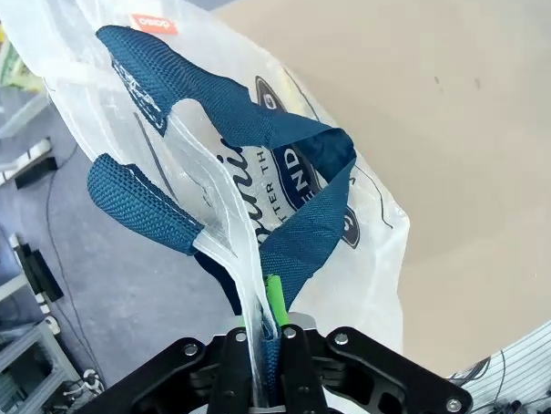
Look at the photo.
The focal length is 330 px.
depth to point (520,95) (mm): 327
sensor-to-point (34,262) distance (mm): 1370
farther of point (306,65) and point (92,346): point (92,346)
point (191,293) depth estimate (mm): 1369
camera-to-point (534,269) distance (mm): 373
point (537,170) observed depth (mm): 345
